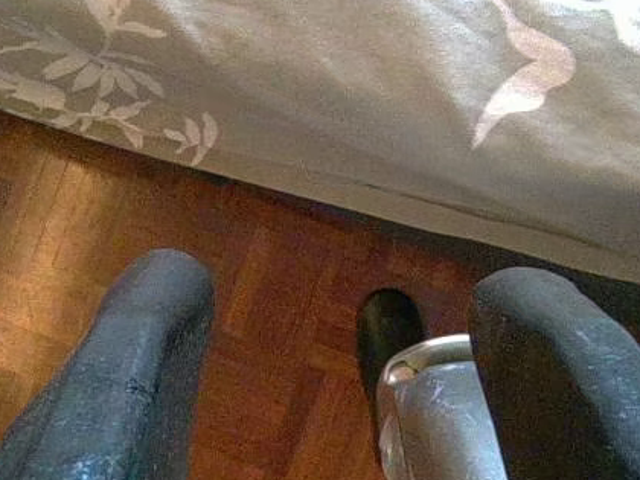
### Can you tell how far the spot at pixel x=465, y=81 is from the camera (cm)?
26.8 cm.

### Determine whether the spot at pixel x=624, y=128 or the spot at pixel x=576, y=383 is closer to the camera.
The spot at pixel x=576, y=383.

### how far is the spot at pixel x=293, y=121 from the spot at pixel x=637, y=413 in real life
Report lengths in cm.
27.4 cm.

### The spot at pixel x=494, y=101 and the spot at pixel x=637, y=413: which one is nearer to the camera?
The spot at pixel x=637, y=413.

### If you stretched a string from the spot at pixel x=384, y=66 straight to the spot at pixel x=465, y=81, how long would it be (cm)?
3.6 cm.

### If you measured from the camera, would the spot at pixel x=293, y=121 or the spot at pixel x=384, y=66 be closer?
The spot at pixel x=384, y=66.

